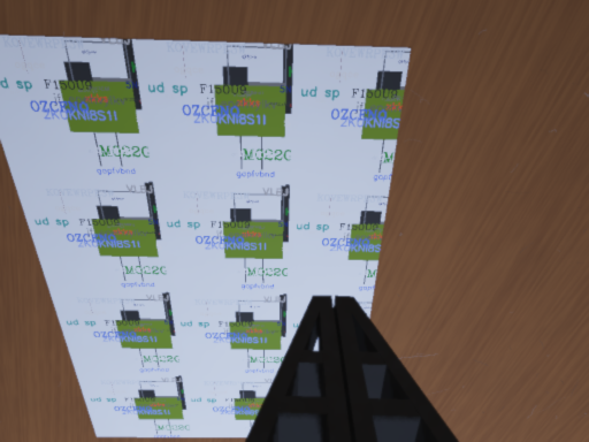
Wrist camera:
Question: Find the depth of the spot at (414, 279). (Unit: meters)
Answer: 0.246 m

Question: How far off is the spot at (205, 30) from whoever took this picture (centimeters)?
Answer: 17.9 cm

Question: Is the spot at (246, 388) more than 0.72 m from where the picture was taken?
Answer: Nope

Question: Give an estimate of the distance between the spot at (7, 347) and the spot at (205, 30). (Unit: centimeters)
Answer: 25.5 cm

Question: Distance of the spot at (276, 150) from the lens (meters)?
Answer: 0.206 m

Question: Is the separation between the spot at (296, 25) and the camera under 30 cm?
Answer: Yep

